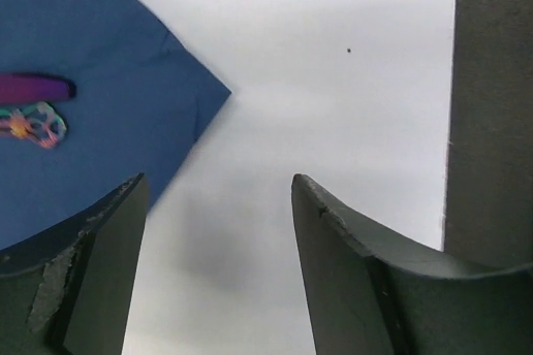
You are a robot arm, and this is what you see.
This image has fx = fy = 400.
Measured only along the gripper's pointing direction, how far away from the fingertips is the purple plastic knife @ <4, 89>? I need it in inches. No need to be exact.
Approx. 3 inches.
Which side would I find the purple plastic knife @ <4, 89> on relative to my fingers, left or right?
It's left for the purple plastic knife @ <4, 89>.
